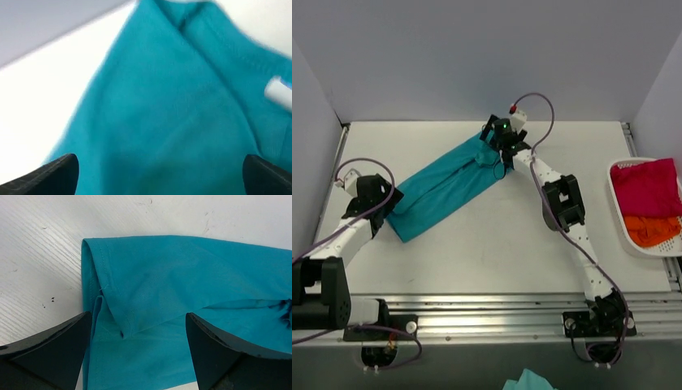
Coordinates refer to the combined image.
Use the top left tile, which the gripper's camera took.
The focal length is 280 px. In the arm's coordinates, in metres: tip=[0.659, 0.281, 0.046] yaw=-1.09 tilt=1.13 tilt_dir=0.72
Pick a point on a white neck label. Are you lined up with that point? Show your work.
White neck label: pixel (291, 97)
Spot straight below the gripper: (172, 158)
Gap right in the image: about 0.068 m
Gap up in the image: about 0.030 m
Image right, in the arm's axes = (cos(yaw), sin(yaw)) = (cos(-1.09), sin(-1.09)) = (0.462, -0.887)
Image up, in the arm's axes = (-sin(yaw), cos(yaw)) = (0.887, 0.462)
Move = gap right * image right + gap up * image up = 0.068 * (0.462, -0.887) + 0.030 * (0.887, 0.462) = (0.058, -0.046) m
New position = tip + move = (0.659, 0.281) + (0.058, -0.046) = (0.717, 0.235) m
Distance to move = sqrt(0.058^2 + (-0.046)^2) = 0.074 m
Lined up (within 0.02 m)? 0.074 >= 0.02, so no
